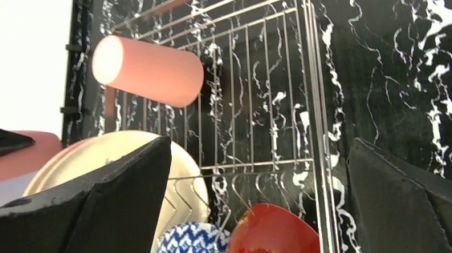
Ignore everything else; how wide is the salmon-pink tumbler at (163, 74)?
6.9 centimeters

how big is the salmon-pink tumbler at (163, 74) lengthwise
14.5 centimeters

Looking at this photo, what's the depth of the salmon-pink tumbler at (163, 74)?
40.9 centimeters

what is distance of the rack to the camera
43.8 centimeters

